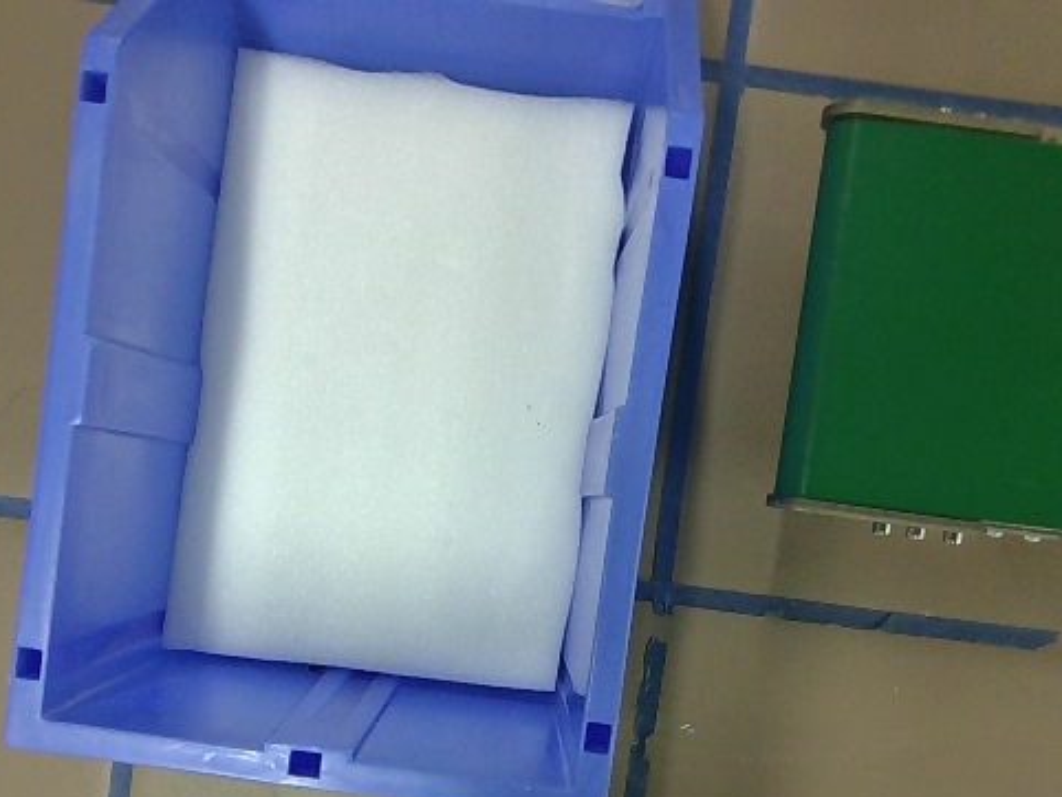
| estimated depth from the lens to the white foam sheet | 17 inches |
